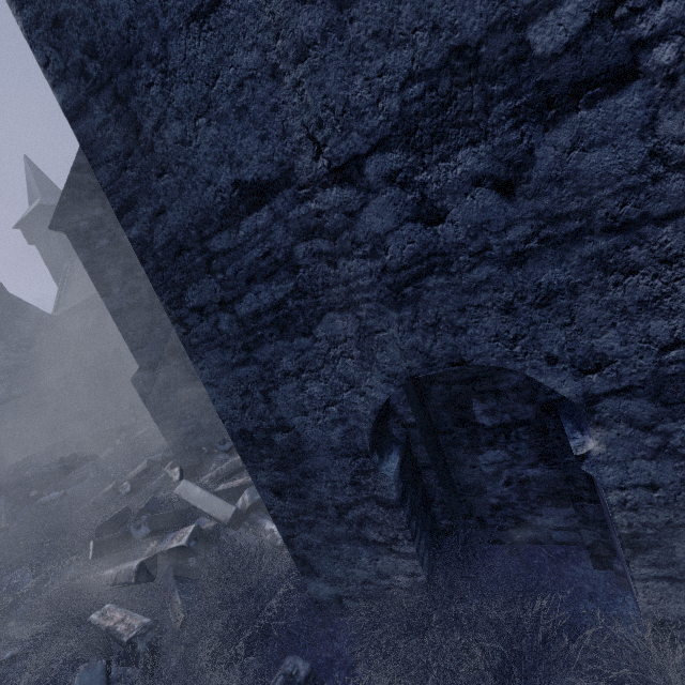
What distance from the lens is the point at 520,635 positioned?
2088 mm

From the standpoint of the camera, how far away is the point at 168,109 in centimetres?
188

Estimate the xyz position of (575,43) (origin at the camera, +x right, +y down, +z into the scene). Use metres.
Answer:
(0.83, -1.07, 1.22)

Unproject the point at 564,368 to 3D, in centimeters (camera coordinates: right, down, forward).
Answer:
(103, 12, 159)

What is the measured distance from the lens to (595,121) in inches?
50.1

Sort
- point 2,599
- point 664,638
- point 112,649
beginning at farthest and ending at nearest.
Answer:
1. point 2,599
2. point 112,649
3. point 664,638

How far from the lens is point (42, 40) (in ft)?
6.64

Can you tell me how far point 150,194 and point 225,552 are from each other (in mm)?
3424

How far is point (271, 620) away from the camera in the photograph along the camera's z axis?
2.87 meters

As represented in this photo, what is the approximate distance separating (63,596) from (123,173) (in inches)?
200

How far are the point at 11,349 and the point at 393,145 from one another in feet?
71.5

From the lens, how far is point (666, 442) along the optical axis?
154 cm

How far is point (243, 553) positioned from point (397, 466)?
7.54 feet

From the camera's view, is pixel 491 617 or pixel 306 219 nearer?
pixel 306 219

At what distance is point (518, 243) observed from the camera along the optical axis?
1491 millimetres

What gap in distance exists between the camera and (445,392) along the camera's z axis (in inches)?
105

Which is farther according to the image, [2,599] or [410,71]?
[2,599]

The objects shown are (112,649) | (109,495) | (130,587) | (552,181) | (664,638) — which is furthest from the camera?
(109,495)

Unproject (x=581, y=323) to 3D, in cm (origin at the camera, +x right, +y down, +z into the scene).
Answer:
(105, -8, 151)

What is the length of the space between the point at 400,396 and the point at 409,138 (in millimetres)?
1682

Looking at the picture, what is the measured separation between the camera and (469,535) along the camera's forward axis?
304cm

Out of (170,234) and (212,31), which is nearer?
(212,31)

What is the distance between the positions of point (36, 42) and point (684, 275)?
3572 mm
